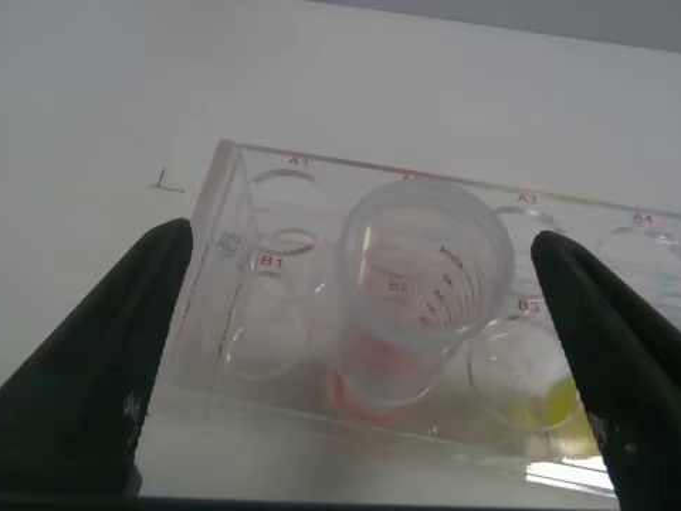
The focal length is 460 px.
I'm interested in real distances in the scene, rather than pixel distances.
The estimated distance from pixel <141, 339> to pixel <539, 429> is fifteen centimetres.
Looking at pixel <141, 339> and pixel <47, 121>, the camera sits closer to pixel <141, 339>.
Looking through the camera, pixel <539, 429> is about eighteen centimetres away.
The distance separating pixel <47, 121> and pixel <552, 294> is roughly twenty-six centimetres.
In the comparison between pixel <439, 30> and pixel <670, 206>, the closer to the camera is pixel <670, 206>.
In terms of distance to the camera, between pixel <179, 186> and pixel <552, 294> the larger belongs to pixel <179, 186>.
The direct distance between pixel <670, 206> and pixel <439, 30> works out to sixteen centimetres.
